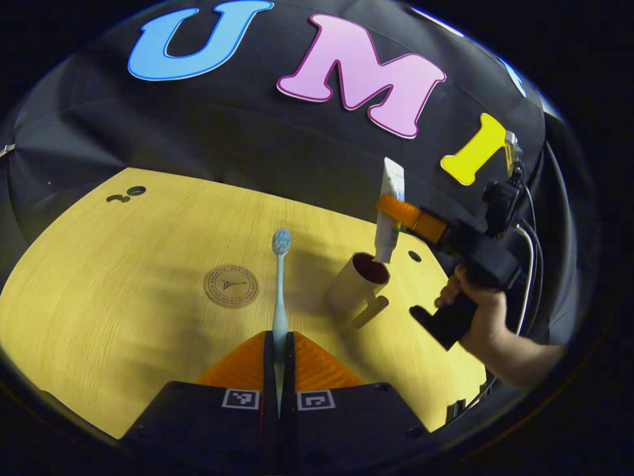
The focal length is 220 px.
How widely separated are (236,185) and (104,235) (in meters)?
0.379

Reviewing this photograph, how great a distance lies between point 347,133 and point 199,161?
384mm

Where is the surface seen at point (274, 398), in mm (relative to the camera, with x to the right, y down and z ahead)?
(-13, 73, 60)

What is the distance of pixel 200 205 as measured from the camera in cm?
43.3

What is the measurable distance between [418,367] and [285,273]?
0.342 m

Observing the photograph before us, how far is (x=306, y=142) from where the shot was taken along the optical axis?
45.8 centimetres

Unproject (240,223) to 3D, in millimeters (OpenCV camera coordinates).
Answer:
(-168, -38, 441)

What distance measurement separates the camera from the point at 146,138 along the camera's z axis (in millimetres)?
349

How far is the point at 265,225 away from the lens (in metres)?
0.470

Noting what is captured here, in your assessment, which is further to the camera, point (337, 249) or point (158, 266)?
point (337, 249)

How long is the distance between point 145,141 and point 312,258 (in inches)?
21.45

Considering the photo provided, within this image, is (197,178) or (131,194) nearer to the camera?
(131,194)

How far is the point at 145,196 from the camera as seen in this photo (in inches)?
14.92

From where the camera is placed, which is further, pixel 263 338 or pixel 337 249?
pixel 337 249

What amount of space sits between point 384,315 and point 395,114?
0.512 m

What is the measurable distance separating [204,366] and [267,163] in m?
0.503

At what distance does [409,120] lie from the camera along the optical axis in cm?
41.9

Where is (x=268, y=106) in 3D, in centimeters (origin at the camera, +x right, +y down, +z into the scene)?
(-9.0, -32.6, 36.9)

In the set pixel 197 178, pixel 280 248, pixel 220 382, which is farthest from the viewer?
pixel 197 178

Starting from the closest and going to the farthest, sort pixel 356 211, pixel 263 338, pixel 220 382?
1. pixel 220 382
2. pixel 263 338
3. pixel 356 211

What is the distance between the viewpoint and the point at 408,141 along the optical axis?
1.530 feet

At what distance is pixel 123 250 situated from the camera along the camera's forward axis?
251 mm

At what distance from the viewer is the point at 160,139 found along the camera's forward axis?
14.45 inches
